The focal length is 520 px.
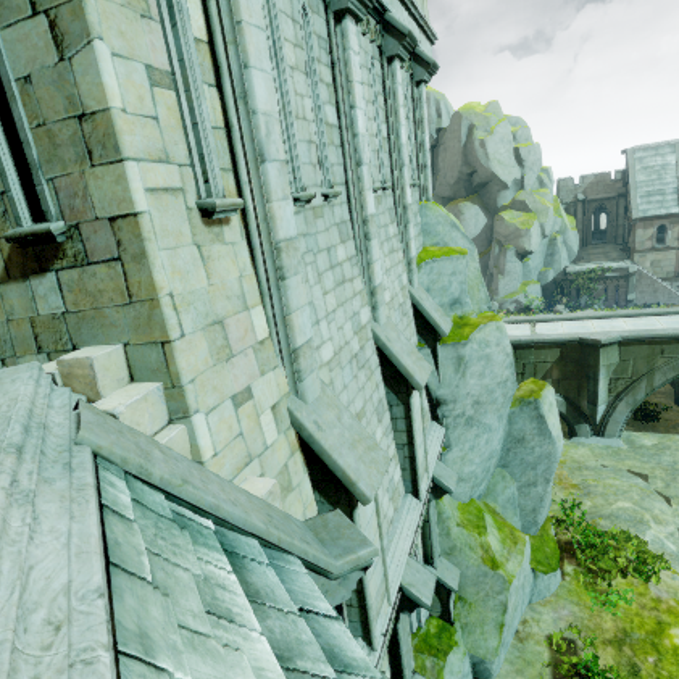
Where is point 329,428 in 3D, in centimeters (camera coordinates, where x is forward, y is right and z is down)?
(572, -12, 102)

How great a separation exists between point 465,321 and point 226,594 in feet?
35.5

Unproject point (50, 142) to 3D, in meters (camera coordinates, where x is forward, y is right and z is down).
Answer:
(3.77, -2.06, -1.38)

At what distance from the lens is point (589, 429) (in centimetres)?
2330

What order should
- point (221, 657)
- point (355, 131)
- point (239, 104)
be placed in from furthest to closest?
point (355, 131), point (239, 104), point (221, 657)

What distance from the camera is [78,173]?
378cm

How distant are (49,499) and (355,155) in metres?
7.06

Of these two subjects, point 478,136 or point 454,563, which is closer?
point 454,563

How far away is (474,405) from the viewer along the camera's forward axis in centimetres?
1236

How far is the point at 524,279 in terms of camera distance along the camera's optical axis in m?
51.1

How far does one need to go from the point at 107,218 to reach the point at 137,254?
330 mm

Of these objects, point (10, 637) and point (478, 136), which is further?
point (478, 136)

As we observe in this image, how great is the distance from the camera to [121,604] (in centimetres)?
168

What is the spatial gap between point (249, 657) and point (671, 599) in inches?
597

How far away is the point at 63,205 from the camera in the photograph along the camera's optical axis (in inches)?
153

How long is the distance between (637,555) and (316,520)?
14.0 meters

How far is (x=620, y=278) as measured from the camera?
159ft

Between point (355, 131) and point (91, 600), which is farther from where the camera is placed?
point (355, 131)

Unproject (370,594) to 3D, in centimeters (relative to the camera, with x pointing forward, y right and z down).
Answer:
(597, 37, 310)

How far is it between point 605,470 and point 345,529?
66.8 feet

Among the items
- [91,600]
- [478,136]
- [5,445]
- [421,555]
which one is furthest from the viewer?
[478,136]

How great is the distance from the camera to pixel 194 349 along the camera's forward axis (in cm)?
411

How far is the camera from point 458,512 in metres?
12.4
